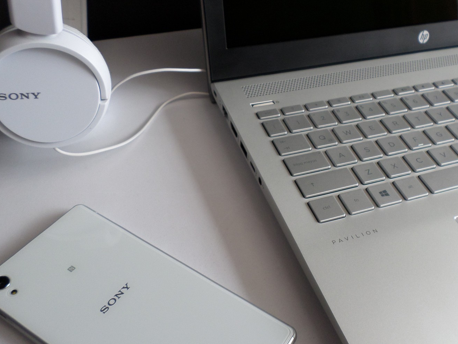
**Now find how far the spot at pixel (253,252) is from the sony logo on ear cup located at (18,95).**
~16.9 cm.

**Now find how far the ctrl key located at (326,209) is from the keyboard key located at (326,182).**
~2.1 cm.

**Now find how far the headphone ear cup located at (43,86) is from the spot at pixel (257,57).**
~15.1 cm.

**Now find how far the spot at pixel (302,305) is from the spot at pixel (63,236).**
~13.9 cm.

**Where along the depth axis is the keyboard key located at (326,182), counting from the camera?**
~32.7 cm.

**Please tell me the depth of the ctrl key located at (326,209) as seen from the camera.**
~31.3 cm.

**For this photo, is the spot at pixel (253,252) or the spot at pixel (257,57) closer to the camera?**
The spot at pixel (253,252).

